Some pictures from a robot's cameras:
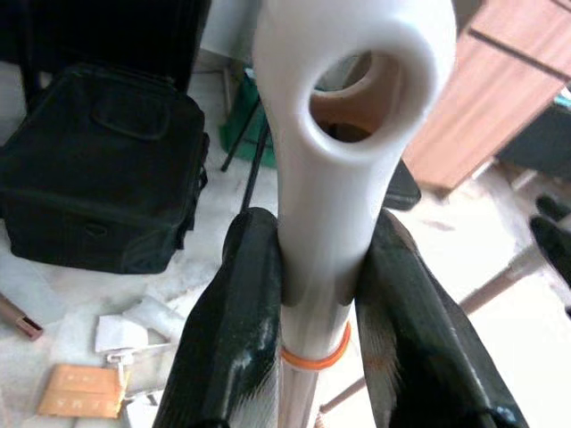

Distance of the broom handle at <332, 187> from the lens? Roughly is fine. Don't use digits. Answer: six centimetres
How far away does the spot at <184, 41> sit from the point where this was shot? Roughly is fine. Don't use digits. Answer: ninety-eight centimetres
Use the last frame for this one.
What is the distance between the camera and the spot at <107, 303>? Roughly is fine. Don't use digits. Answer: eighty centimetres
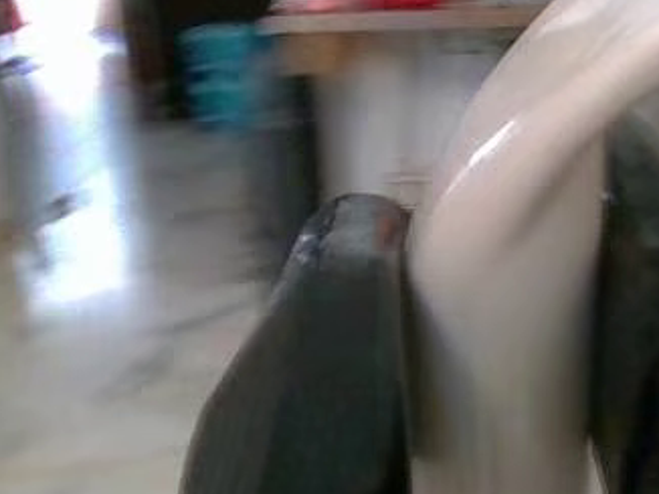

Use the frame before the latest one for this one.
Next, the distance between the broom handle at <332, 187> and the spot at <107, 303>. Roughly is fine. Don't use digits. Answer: eighty-seven centimetres
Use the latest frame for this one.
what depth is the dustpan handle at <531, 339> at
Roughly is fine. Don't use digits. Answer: seven centimetres
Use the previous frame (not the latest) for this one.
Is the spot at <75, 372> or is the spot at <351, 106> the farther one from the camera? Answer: the spot at <75, 372>
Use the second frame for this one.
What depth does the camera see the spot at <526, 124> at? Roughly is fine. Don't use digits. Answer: six centimetres
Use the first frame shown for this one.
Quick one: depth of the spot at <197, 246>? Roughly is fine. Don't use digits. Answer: ninety-seven centimetres
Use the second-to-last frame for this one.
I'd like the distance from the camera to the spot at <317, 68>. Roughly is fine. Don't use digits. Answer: six centimetres
